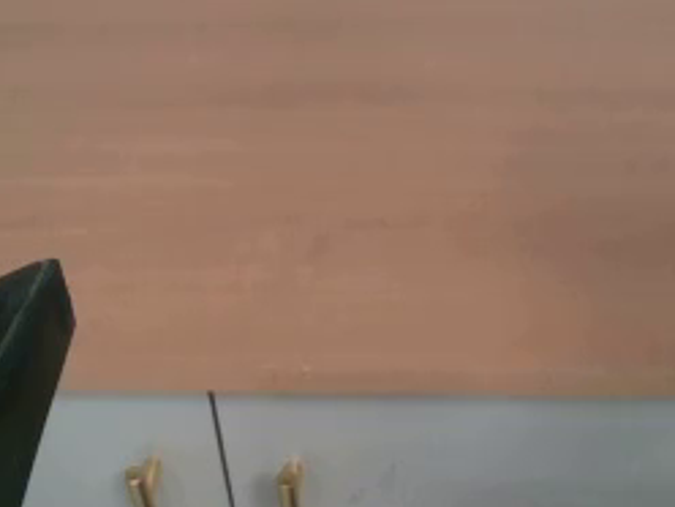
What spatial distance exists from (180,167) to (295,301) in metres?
0.14

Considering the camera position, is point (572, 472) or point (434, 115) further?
point (434, 115)

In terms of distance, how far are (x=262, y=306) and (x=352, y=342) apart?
0.05 m

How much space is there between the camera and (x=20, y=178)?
21.08 inches

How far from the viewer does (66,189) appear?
1.727 feet

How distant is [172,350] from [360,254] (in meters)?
0.11

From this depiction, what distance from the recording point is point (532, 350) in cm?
41.3

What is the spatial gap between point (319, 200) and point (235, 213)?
48mm

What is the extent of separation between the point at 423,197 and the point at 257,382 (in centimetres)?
16.2

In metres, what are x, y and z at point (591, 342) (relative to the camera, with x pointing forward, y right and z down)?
(0.416, 0.119, 0.042)

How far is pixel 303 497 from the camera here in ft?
1.61

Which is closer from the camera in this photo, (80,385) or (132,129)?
(80,385)

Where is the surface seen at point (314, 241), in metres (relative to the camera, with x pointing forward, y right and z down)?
(0.481, -0.013, -0.006)

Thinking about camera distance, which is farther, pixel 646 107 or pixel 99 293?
pixel 646 107

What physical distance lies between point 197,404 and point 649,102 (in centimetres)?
36.1

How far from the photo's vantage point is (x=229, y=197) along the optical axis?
0.52m

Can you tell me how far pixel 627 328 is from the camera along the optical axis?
1.389 ft

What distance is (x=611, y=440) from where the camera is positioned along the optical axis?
44.1 centimetres

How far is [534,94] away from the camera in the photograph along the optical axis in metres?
0.60

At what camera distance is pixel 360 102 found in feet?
1.96

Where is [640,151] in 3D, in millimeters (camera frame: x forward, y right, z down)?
(544, 183, -61)
